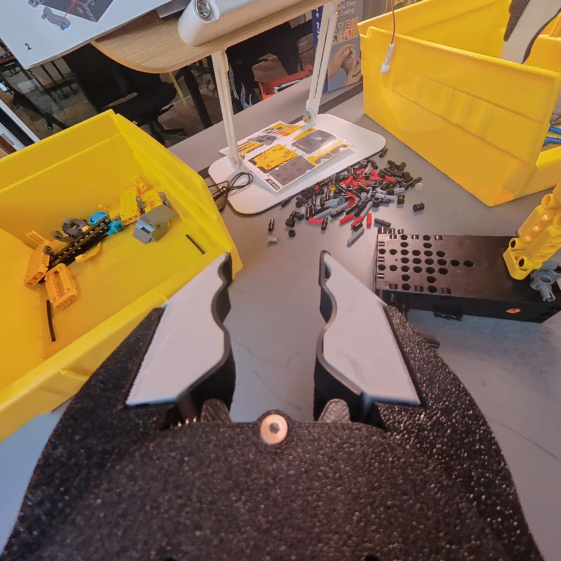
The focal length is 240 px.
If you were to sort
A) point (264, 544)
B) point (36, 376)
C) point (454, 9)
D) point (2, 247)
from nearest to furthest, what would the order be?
point (264, 544) < point (36, 376) < point (2, 247) < point (454, 9)

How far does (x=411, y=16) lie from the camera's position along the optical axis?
304 millimetres

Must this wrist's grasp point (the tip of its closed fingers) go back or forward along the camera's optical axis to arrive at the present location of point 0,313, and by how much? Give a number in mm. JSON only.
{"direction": "forward", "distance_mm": 64}

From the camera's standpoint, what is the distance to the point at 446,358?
157 mm

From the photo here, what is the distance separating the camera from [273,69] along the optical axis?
6.765ft

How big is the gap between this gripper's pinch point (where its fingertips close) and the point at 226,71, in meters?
0.199

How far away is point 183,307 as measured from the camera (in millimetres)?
92

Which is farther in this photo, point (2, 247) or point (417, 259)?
point (2, 247)

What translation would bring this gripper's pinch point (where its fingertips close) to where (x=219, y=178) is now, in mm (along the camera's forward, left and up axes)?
(194, 89, 135)

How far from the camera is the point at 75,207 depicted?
0.332 m

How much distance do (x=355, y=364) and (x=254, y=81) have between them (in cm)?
253.0

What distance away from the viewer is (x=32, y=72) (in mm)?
3513

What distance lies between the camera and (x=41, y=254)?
0.974 ft

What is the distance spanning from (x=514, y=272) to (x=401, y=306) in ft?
0.223

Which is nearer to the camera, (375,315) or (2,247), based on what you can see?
(375,315)

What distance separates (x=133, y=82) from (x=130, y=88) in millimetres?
49

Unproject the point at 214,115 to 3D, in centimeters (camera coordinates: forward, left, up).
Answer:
(226.2, 63.6, 158.3)

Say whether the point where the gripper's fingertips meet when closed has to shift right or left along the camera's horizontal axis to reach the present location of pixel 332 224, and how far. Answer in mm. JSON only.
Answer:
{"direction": "right", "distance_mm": 55}

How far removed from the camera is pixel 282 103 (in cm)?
47.6

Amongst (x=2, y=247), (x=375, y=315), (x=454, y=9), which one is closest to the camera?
(x=375, y=315)

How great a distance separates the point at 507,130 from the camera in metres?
0.177

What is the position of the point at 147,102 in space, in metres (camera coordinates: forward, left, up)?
(1.710, 0.967, 1.292)

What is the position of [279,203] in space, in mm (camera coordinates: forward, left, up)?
(291, 1, 96)

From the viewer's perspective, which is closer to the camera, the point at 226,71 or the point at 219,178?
the point at 226,71

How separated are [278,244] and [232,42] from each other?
170mm

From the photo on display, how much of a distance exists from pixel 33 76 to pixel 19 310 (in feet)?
18.507

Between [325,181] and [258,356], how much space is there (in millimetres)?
220
